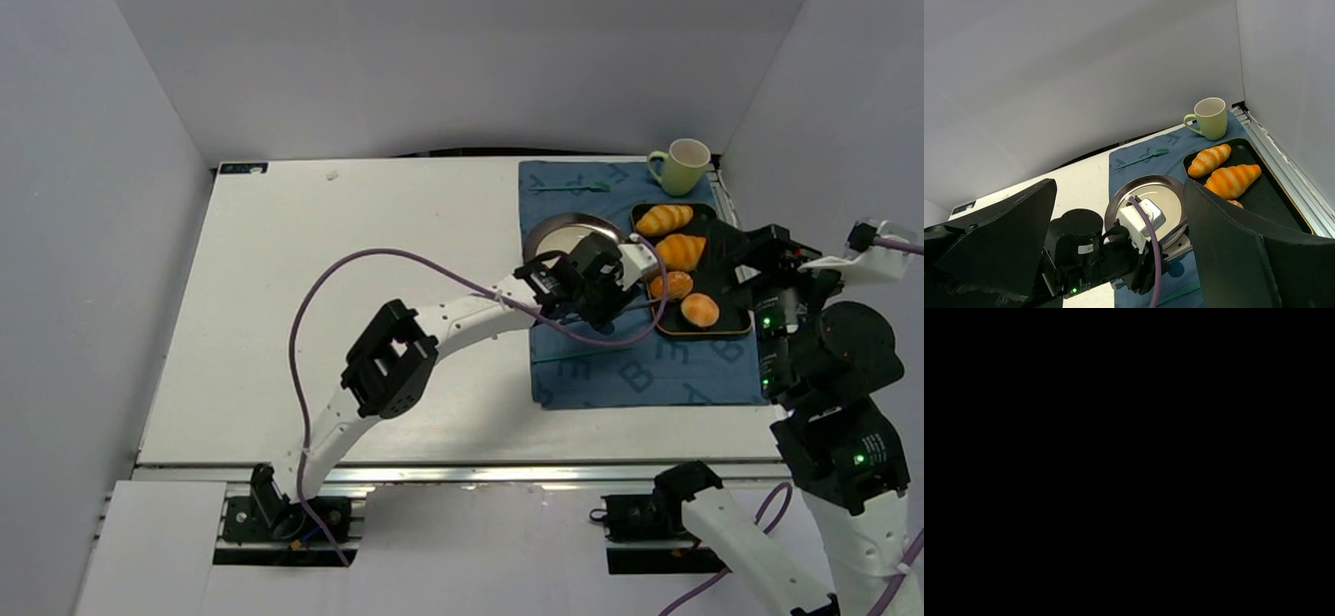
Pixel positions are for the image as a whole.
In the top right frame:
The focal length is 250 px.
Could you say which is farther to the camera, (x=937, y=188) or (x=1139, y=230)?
(x=937, y=188)

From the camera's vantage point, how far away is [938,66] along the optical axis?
2.153 ft

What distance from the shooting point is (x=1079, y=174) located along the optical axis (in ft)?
2.788

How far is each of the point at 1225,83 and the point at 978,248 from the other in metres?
0.790

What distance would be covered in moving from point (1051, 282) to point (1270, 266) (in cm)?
30.5

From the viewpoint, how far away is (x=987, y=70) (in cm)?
67.6

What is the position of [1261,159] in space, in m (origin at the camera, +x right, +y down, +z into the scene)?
(0.316, 0.004, 0.600)

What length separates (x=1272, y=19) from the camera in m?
0.483

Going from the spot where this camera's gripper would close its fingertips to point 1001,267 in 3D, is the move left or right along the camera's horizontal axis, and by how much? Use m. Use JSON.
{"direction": "left", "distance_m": 0.038}

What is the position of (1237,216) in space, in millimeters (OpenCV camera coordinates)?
(39, 21, 91)

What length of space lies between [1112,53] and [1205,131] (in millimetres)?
333

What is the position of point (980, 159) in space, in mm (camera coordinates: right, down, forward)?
(-524, 6, 874)

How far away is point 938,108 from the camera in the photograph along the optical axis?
732 millimetres

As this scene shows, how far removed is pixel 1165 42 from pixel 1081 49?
0.724ft

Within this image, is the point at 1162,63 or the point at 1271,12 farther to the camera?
the point at 1162,63

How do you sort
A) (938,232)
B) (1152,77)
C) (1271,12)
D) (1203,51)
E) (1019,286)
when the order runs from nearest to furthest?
(938,232) → (1019,286) → (1271,12) → (1203,51) → (1152,77)

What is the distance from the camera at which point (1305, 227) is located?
1.569ft

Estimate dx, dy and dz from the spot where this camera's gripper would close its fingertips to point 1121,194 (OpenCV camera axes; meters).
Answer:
(-0.016, 0.082, 0.537)

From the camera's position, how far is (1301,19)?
408 mm

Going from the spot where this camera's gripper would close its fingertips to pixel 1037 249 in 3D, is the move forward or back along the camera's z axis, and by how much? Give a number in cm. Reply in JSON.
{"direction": "back", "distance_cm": 2.8}

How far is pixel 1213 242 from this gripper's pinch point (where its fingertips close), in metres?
0.065

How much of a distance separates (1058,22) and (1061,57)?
0.276ft

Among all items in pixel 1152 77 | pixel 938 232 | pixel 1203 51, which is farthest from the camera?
pixel 1152 77

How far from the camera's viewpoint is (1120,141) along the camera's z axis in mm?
897

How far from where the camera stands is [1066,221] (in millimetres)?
318

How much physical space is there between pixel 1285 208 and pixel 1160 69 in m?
0.467

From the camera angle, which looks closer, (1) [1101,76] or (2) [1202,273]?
(2) [1202,273]
